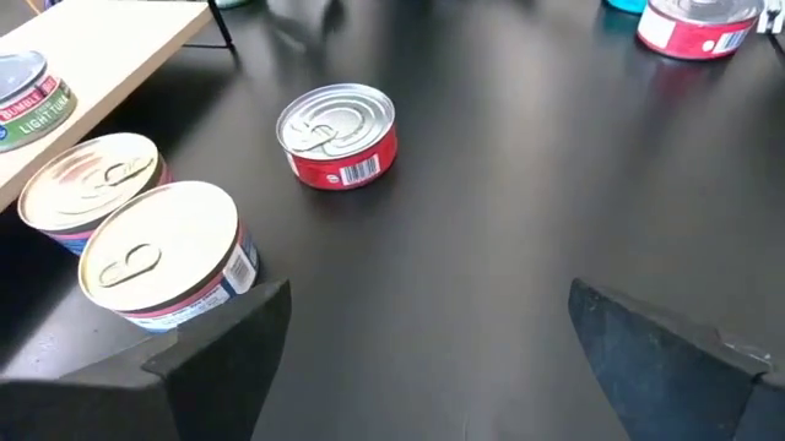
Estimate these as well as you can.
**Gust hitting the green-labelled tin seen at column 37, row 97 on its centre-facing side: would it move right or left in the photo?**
Left

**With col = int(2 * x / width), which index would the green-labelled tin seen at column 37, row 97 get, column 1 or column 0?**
Column 0

